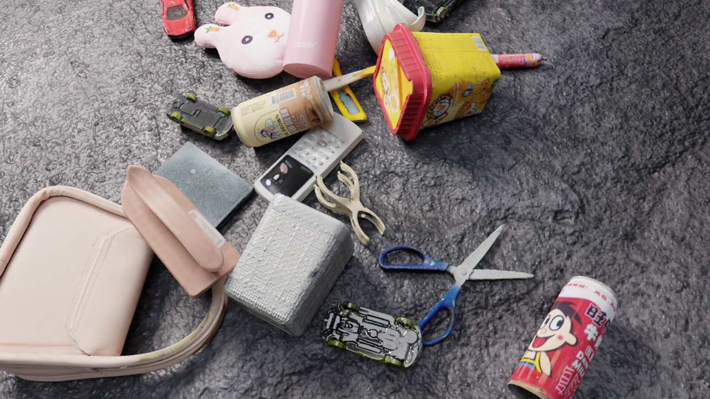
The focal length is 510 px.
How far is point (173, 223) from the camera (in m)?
0.490
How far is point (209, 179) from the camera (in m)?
0.615
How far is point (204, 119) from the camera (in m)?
0.646
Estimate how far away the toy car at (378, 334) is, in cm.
52.1
